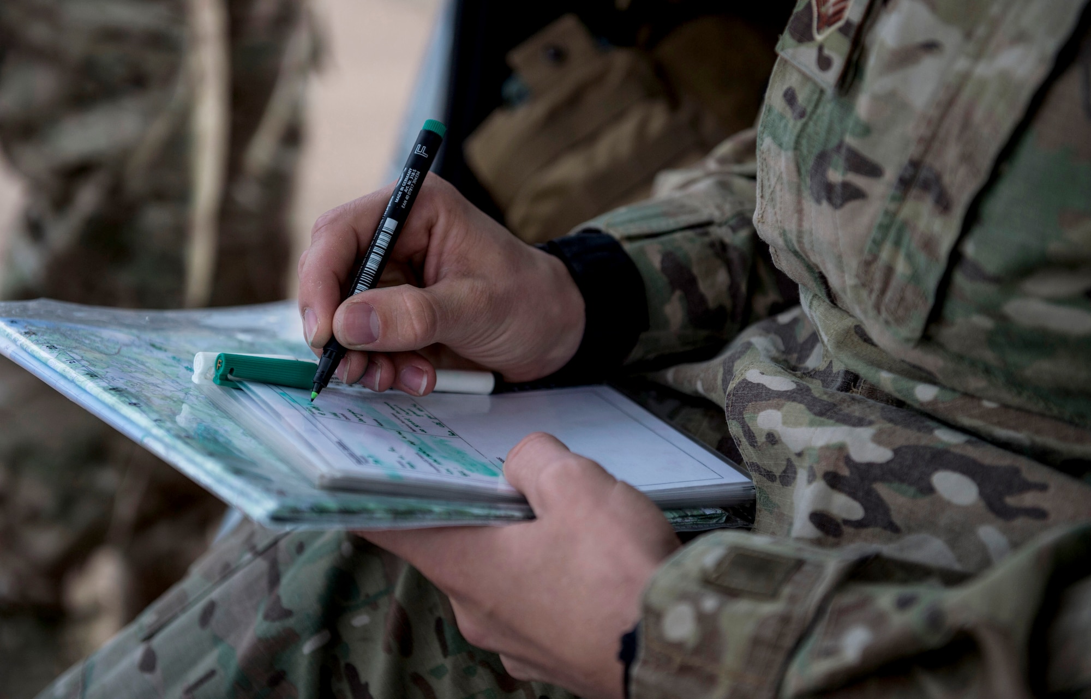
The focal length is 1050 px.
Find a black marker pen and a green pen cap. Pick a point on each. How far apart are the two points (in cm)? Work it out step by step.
Black marker pen: pixel (385, 236), depth ≈ 40.2 cm
Green pen cap: pixel (262, 371), depth ≈ 37.5 cm
Gap in the image plane ≈ 6.5 cm
Depth gap = 40.2 − 37.5 = 2.7 cm
Distance = √(gap in the image plane² + depth gap²) = √(6.5² + 2.7²) = 7.0 cm
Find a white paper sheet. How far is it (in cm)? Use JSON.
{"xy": [484, 439], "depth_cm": 38.7}
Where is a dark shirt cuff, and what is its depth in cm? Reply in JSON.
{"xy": [600, 305], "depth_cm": 45.5}
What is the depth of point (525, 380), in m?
0.46
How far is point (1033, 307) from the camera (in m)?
0.30
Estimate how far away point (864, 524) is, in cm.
33.3
